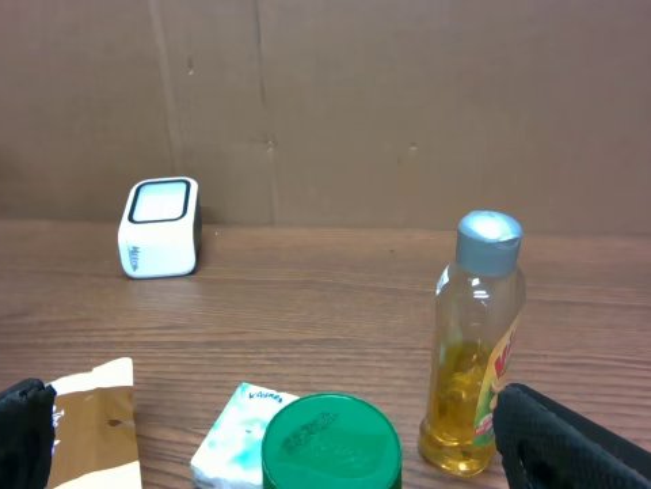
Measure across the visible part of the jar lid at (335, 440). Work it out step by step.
Physical size ≈ 6.4 cm
Edge pixels: (263, 440), (399, 440)
Size in pixels = 399 - 263 = 136 px
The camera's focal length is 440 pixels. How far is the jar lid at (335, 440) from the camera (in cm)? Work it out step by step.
Distance = focal length × physical size / size in pixels = 440 × 6.4 / 136 = 20.7 cm
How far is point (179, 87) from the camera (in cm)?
60.3
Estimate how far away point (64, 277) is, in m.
0.551
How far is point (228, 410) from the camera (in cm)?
30.3
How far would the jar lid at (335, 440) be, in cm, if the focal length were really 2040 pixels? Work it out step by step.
Distance = focal length × physical size / size in pixels = 2040 × 6.4 / 136 = 96.0 cm
